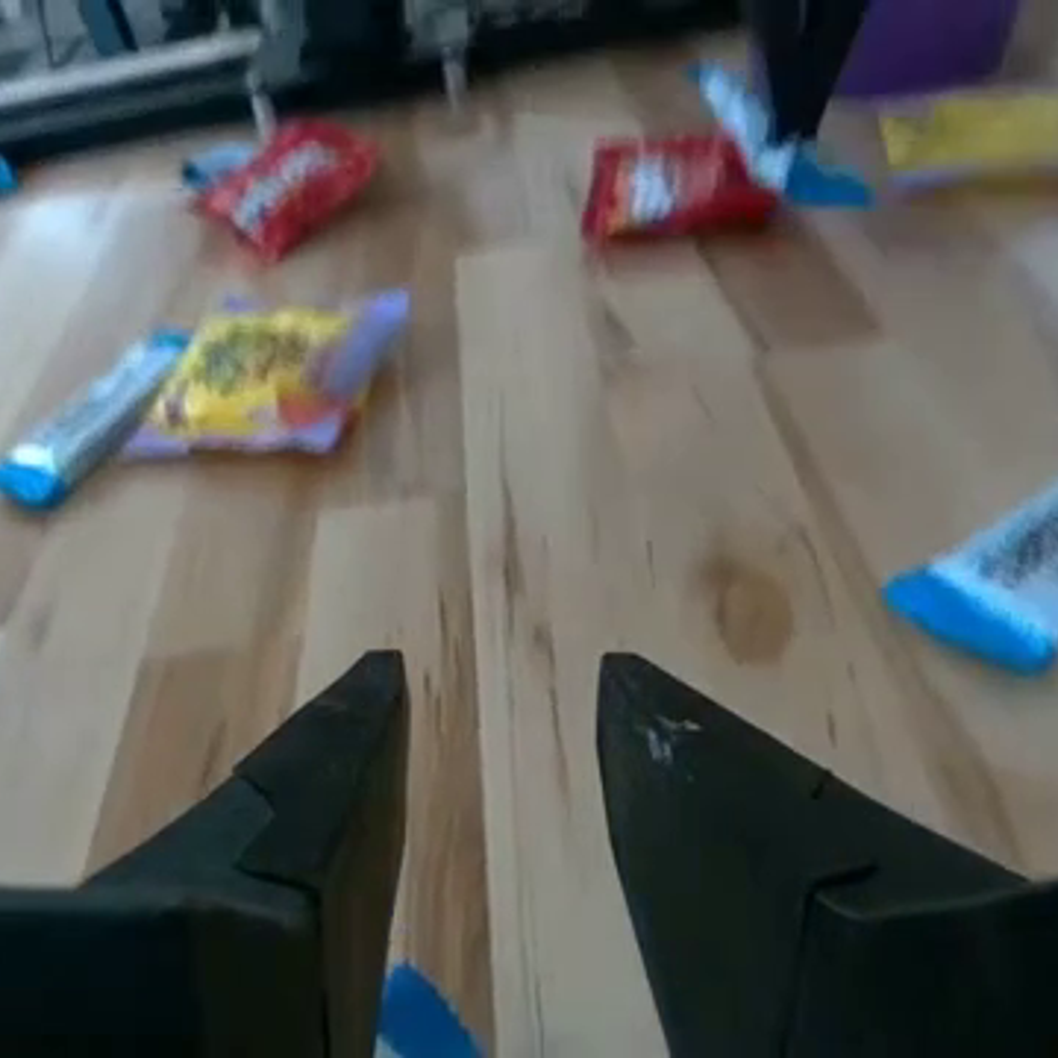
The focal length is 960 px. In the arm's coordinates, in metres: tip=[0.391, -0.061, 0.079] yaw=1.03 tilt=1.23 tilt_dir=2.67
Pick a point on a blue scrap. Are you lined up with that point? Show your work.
Blue scrap: at (418, 1012)
Going straight down, the gripper lands at: (577, 1026)
Gap right in the image ≈ -0.025 m
Gap up in the image ≈ -0.002 m
Image right, in the arm's axes = (cos(yaw), sin(yaw)) = (cos(1.03), sin(1.03)) = (0.515, 0.857)
Image up, in the arm's axes = (-sin(yaw), cos(yaw)) = (-0.857, 0.515)
Move = gap right * image right + gap up * image up = -0.025 * (0.515, 0.857) + (-0.002) * (-0.857, 0.515) = (-0.011, -0.022) m
Target = tip + move = (0.391, -0.061) + (-0.011, -0.022) = (0.380, -0.083) m
Distance to move = sqrt((-0.011)^2 + (-0.022)^2) = 0.025 m
Lined up (within 0.02 m)? 0.025 >= 0.02, so no
